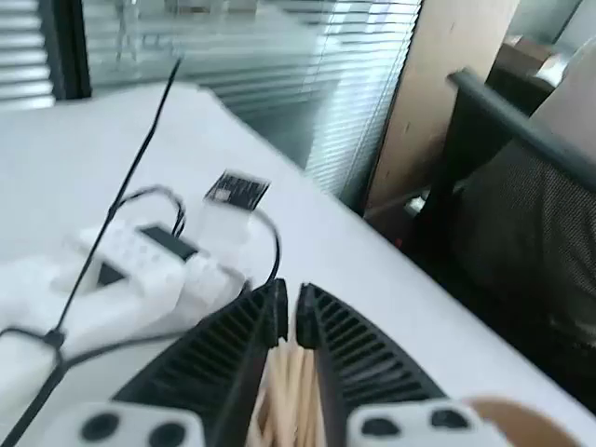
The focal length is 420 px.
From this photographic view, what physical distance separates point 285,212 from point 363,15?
0.573 metres

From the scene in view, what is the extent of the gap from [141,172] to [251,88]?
0.386 metres

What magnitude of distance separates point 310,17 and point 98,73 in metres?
0.404

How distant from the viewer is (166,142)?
0.555 m

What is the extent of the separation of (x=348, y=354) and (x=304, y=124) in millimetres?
908

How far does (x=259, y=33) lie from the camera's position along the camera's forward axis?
751 mm

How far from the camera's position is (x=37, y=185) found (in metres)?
0.441

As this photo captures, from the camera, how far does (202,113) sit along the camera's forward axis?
25.00 inches

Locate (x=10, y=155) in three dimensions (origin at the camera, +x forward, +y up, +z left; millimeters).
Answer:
(463, 76, 328)

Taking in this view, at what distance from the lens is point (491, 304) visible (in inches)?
25.18

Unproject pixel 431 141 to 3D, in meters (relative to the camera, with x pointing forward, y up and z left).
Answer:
(1.242, 0.244, -0.365)

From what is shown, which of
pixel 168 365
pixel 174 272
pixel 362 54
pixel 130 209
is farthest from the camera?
pixel 362 54

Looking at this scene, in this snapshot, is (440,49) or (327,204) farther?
(440,49)

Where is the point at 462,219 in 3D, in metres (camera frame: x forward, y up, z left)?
(0.641, 0.007, -0.235)

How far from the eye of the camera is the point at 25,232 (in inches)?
15.56

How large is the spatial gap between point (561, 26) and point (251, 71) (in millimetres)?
1334

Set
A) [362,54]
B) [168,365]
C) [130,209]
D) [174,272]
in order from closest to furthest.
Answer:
1. [168,365]
2. [174,272]
3. [130,209]
4. [362,54]

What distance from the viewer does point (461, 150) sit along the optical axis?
581 millimetres

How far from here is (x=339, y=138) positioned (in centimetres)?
108.2

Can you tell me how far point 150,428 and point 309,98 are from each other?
0.913 meters

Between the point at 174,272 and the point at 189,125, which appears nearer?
the point at 174,272

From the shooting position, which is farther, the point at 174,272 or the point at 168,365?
the point at 174,272

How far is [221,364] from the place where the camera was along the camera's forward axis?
0.321ft
